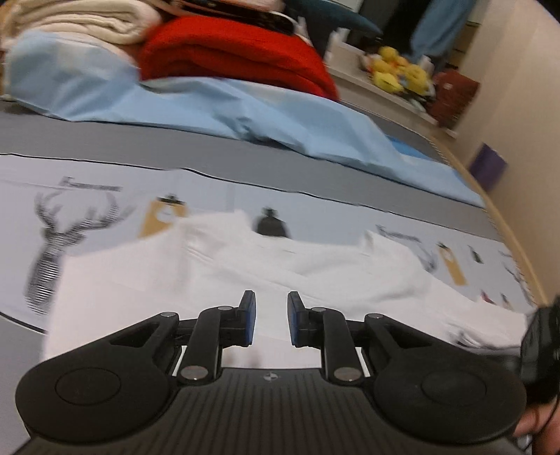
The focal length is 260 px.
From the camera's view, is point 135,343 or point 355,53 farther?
point 355,53

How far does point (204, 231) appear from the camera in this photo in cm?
37.2

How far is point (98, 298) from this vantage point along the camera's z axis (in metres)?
0.253

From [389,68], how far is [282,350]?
1.434 m

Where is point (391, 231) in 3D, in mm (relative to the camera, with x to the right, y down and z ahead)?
(252, -9, 516)

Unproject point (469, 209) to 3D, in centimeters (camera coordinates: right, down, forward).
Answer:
(75.3, -10.0, 78.7)

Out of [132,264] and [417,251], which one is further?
[417,251]

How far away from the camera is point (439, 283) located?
455mm

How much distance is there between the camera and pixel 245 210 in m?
0.429

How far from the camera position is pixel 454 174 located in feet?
3.147

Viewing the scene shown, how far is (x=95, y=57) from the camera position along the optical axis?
410 millimetres

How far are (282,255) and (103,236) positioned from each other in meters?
0.264

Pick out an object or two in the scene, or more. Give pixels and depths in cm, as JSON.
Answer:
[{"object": "deer-print sheet", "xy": [49, 238], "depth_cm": 27.0}, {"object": "white shirt", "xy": [217, 280], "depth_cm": 32.7}, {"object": "light-blue cover", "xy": [217, 105], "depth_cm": 56.4}, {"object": "red blanket", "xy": [231, 56], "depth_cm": 51.3}]

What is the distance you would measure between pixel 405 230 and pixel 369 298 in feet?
0.802

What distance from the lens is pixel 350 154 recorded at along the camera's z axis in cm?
62.6

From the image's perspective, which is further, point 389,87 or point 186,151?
point 389,87

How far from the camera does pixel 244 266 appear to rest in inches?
13.95

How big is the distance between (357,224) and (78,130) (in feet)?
2.167
